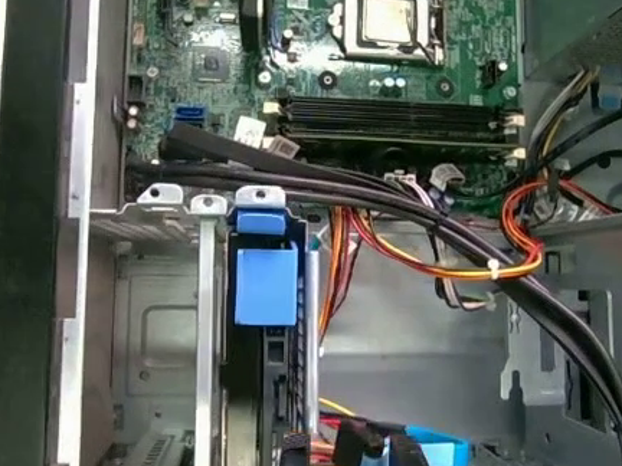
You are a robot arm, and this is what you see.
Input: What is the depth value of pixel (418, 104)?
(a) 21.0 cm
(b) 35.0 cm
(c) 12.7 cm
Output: (b) 35.0 cm
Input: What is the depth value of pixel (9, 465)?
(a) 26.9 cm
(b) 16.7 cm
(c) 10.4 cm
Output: (b) 16.7 cm
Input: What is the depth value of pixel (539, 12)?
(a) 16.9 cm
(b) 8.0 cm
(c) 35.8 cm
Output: (c) 35.8 cm
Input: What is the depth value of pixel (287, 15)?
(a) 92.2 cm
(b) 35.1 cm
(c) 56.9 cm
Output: (b) 35.1 cm
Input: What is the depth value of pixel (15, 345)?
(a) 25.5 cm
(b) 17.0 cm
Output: (b) 17.0 cm
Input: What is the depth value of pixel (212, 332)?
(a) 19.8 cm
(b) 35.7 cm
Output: (a) 19.8 cm
